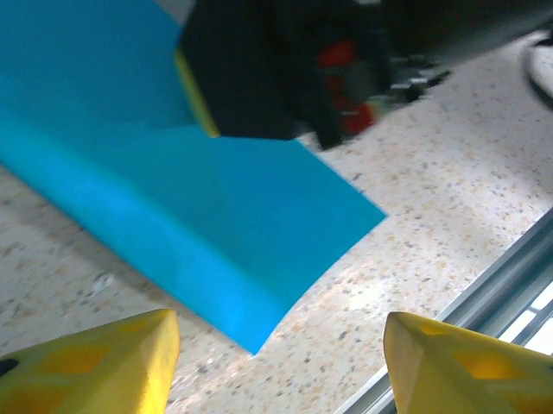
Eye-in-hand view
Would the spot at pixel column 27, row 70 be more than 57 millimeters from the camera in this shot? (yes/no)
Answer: yes
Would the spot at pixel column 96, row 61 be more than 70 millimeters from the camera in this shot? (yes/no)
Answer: yes
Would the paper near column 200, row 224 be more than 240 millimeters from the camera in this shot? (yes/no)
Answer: no
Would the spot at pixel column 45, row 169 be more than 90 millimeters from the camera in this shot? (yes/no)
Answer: yes
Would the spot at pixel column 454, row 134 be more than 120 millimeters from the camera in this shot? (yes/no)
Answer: yes
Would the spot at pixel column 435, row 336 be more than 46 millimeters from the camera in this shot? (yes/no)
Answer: yes
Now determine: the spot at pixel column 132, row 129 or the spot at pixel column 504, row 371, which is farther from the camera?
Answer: the spot at pixel column 132, row 129
